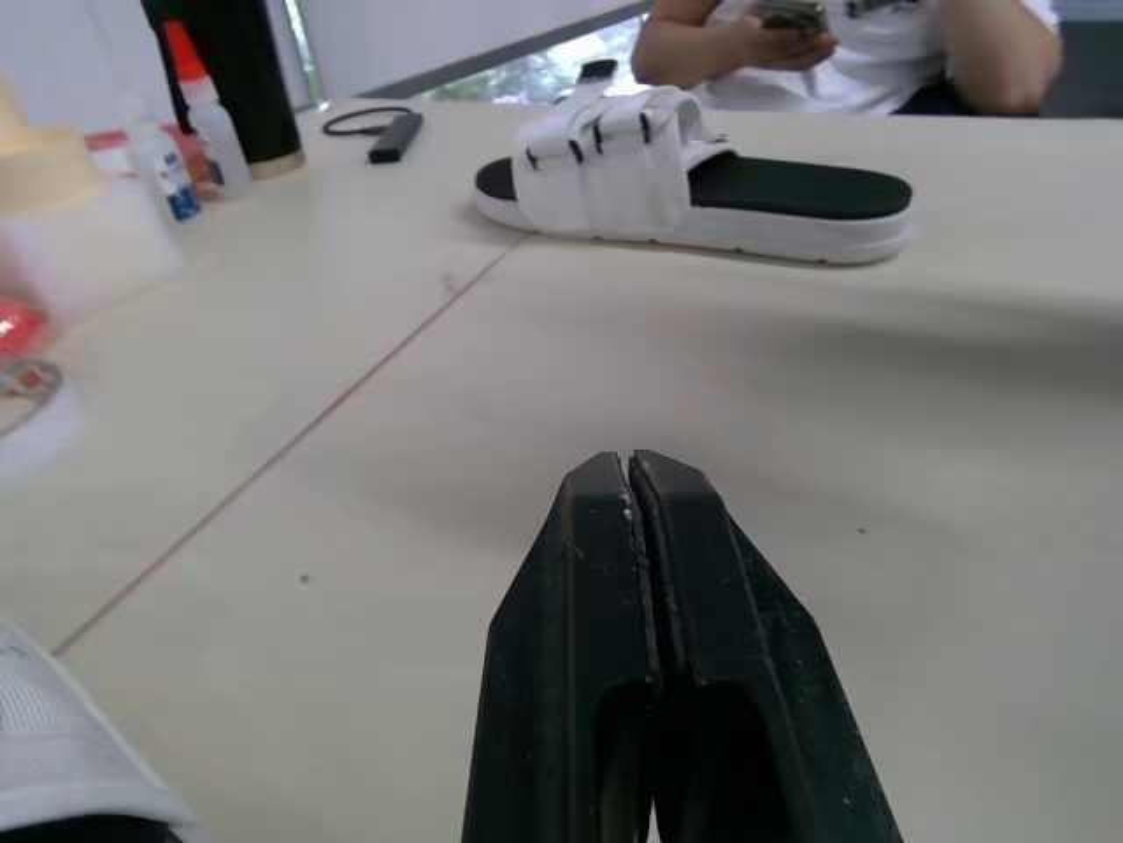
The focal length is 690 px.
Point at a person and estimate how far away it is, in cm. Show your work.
Pixel: (844, 37)
Edges: (632, 57), (1062, 57)
Span in the image = 1062 - 632 = 430 px
Real span ≈ 51.9 cm
Distance = focal length × real span / span in the image = 690 × 51.9 / 430 = 83.3 cm
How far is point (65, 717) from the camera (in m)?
0.14
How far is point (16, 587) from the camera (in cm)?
20.8
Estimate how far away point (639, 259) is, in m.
0.36
